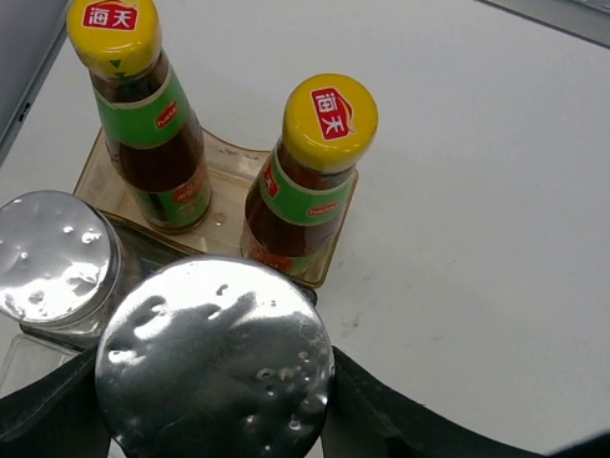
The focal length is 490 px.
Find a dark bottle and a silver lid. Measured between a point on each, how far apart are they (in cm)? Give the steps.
Dark bottle: at (151, 127), depth ~ 21.7 cm
Silver lid: at (215, 366), depth ~ 11.3 cm
Gap across the image ~ 9.8 cm
Depth gap = 21.7 - 11.3 = 10.4 cm
Distance = sqrt(gap across the image**2 + depth gap**2) = sqrt(9.8**2 + 10.4**2) = 14.3 cm
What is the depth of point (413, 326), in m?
0.350
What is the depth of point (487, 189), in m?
0.367
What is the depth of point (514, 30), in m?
0.392
